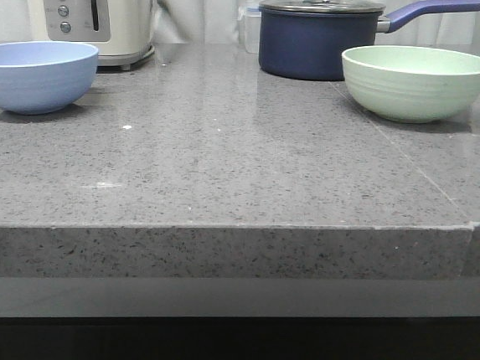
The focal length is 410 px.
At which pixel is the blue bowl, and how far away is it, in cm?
(26, 78), 37.0 cm
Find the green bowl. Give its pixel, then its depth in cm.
(402, 84), 35.5 cm
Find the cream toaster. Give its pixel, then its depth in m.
(104, 5), 0.543 m
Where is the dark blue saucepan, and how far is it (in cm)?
(296, 46), 53.3 cm
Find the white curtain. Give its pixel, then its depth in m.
(195, 0), 0.837 m
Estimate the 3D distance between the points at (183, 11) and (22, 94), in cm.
53.5
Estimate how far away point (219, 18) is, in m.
0.803
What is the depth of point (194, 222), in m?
0.245
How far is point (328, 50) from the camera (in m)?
0.527
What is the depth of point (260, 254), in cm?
25.0
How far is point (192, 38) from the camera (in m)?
0.870
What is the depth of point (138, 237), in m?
0.246
